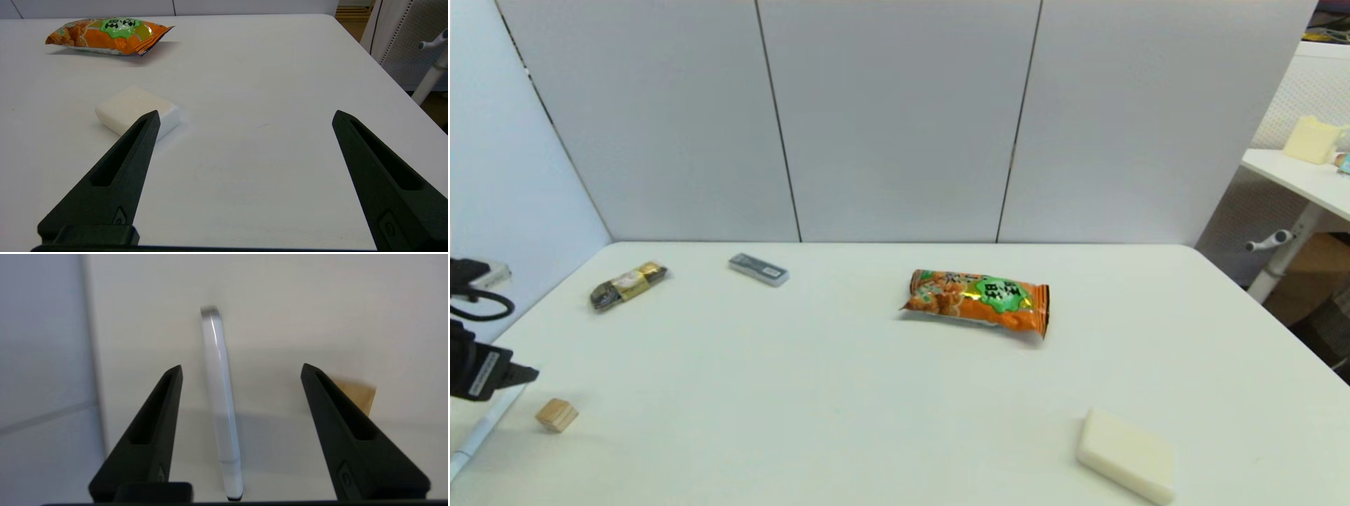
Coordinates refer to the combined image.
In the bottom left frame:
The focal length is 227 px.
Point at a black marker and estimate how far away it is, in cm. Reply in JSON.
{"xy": [221, 401], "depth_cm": 18.1}
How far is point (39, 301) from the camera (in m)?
0.167
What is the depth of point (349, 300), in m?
0.152
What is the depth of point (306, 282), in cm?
15.6
